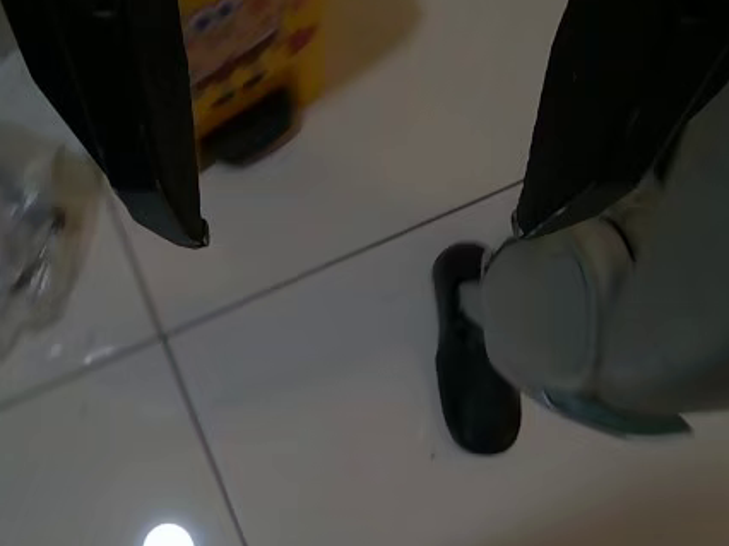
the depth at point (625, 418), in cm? 28.8 cm
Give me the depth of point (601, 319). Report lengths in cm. 26.5 cm
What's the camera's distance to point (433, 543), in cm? 57.3 cm
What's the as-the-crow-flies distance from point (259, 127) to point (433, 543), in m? 0.394 m
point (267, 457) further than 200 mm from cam Yep
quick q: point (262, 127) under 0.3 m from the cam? Nope
